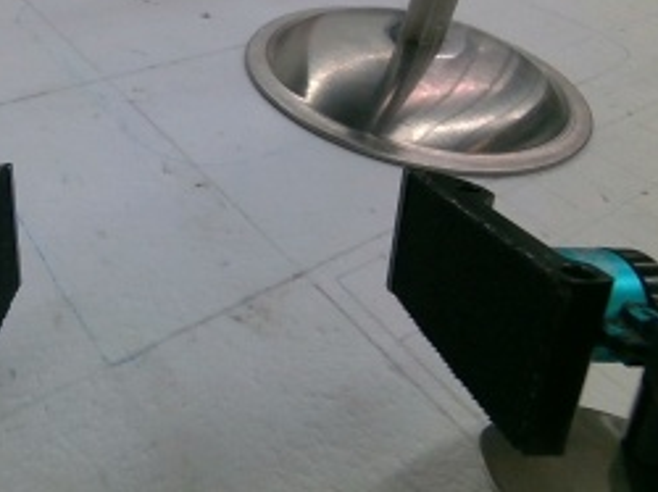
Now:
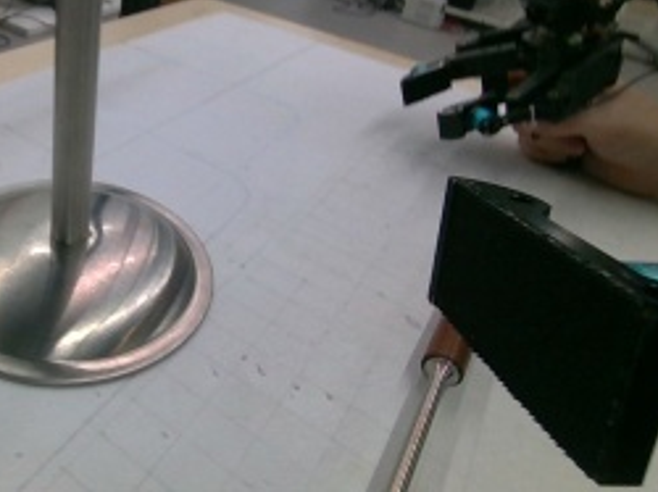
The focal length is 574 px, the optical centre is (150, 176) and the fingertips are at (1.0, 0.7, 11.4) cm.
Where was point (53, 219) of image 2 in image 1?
[407, 13]
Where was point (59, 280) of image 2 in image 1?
[401, 76]
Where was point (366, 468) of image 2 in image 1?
out of view
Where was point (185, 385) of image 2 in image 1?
[565, 199]
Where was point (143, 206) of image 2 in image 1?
[493, 41]
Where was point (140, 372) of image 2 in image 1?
[504, 175]
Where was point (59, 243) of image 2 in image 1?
[409, 42]
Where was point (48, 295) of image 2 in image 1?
[390, 87]
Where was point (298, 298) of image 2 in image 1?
out of view
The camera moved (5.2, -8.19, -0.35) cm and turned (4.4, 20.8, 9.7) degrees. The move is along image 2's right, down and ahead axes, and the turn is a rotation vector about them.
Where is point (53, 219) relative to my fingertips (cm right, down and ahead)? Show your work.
Same point in image 1: (407, 13)
Lens distortion: small
Without the rotation = (407, 13) rotated by (-4.4, -20.8, -9.7) degrees = (158, 51)
Shift in y = 51 − 219 = -168 px
Pixels from centre = 51 − 176 = -125 px
Depth = (focal length × move down − pixels from centre × move ahead) ÷ shift = (574 × (-8.19) − (-125) × (-0.35)) ÷ (-168) = (-4701.06 − 43.75) ÷ (-168) = -4744.81 ÷ (-168) = 28.2 cm
Right of the camera = (x − centre x) × depth ÷ focal length = (53 − 150) × 28.2 ÷ 574 = -4.8 cm
Down from the camera = (y − centre y) × depth ÷ focal length = (219 − 176) × 28.2 ÷ 574 = 2.1 cm
Offset = (right, down, depth) − fingertips = (-4.8, 2.1, 28.2) − (1.0, 0.7, 11.4) = (-5.8, 1.4, 16.8) cm
Between the fingers? no
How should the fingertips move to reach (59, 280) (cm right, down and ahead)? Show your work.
Same point in image 1: (401, 76)
Lens distortion: small
Without the rotation = (401, 76) rotated by (-4.4, -20.8, -9.7) degrees = (163, 107)
Shift in y = 107 − 280 = -173 px
Pixels from centre = 107 − 176 = -69 px
Depth = (focal length × move down − pixels from centre × move ahead) ÷ shift = (574 × (-8.19) − (-69) × (-0.35)) ÷ (-173) = (-4701.06 − 24.15) ÷ (-173) = -4725.21 ÷ (-173) = 27.3 cm
Right of the camera = (x − centre x) × depth ÷ focal length = (59 − 150) × 27.3 ÷ 574 = -4.3 cm
Down from the camera = (y − centre y) × depth ÷ focal length = (280 − 176) × 27.3 ÷ 574 = 4.9 cm
Offset = (right, down, depth) − fingertips = (-4.3, 4.9, 27.3) − (1.0, 0.7, 11.4) = (-5.3, 4.2, 15.9) cm
Between the fingers? no
